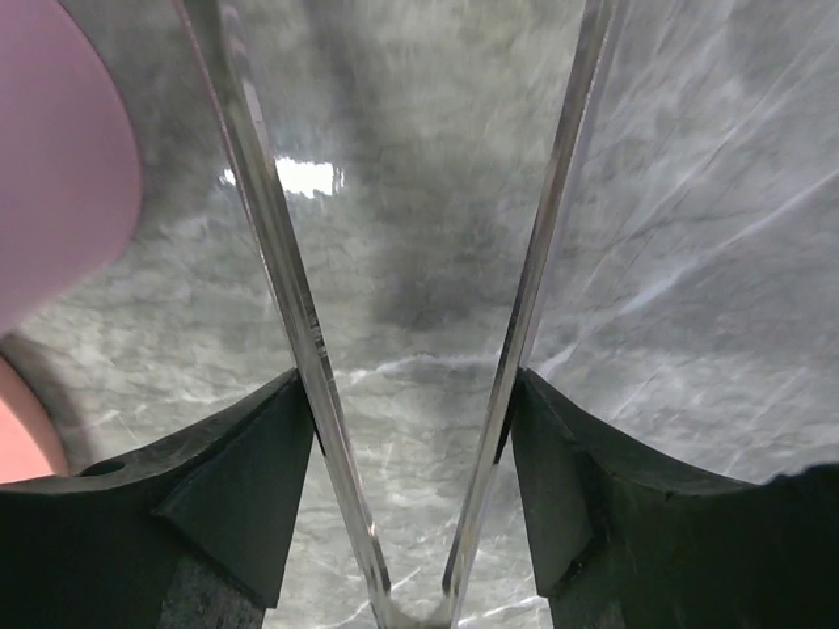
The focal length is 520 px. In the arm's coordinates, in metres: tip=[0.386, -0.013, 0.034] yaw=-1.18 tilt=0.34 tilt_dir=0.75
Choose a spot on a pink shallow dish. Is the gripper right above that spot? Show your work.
Pink shallow dish: pixel (71, 195)
Where the gripper would land: (422, 331)
Error right in the picture ≈ -0.082 m
Error up in the picture ≈ 0.052 m
Picture right, in the arm's axes = (cos(yaw), sin(yaw)) = (cos(-1.18), sin(-1.18)) = (0.381, -0.925)
Picture up, in the arm's axes = (-sin(yaw), cos(yaw)) = (0.925, 0.381)
Move = error right × picture right + error up × picture up = -0.082 × (0.381, -0.925) + 0.052 × (0.925, 0.381) = (0.017, 0.096) m
Target = tip + move = (0.386, -0.013) + (0.017, 0.096) = (0.403, 0.083) m
Length of the move = √(0.017² + 0.096²) = 0.097 m
Lined up (within 0.02 m)? 0.097 ≥ 0.02, so no
